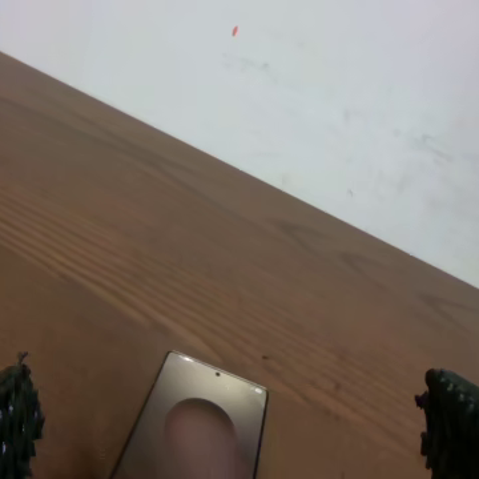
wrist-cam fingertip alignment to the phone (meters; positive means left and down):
(0.03, 0.15)
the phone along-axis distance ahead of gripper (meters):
0.12
